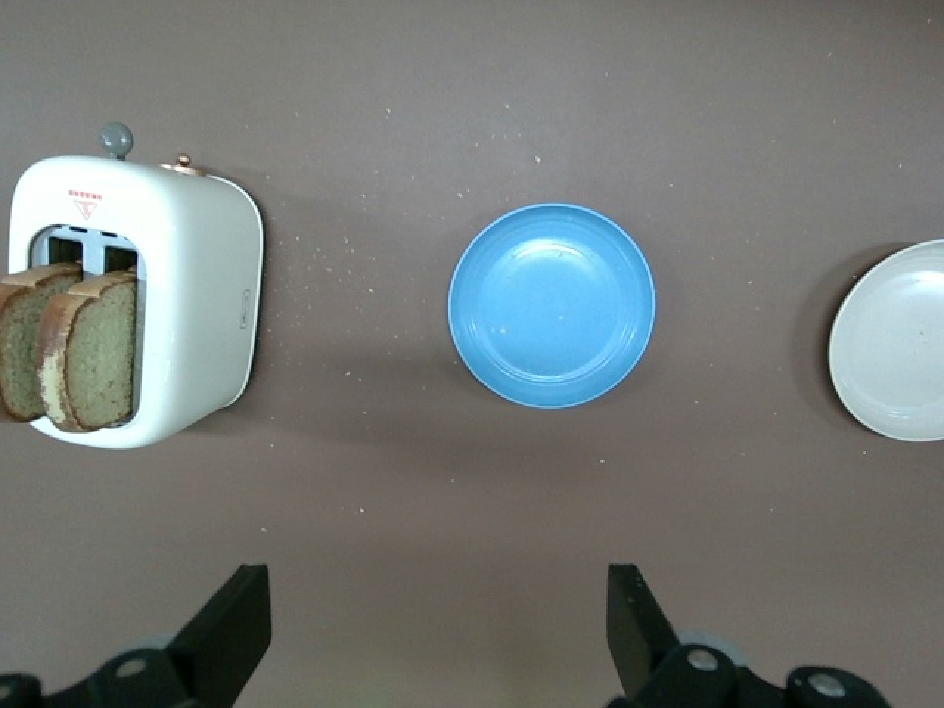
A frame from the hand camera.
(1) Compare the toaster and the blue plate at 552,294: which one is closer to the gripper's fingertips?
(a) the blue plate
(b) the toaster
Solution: (b) the toaster
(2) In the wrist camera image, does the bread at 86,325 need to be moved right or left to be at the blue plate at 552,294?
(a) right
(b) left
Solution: (a) right
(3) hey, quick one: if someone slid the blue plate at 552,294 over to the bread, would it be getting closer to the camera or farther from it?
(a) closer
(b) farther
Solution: (a) closer
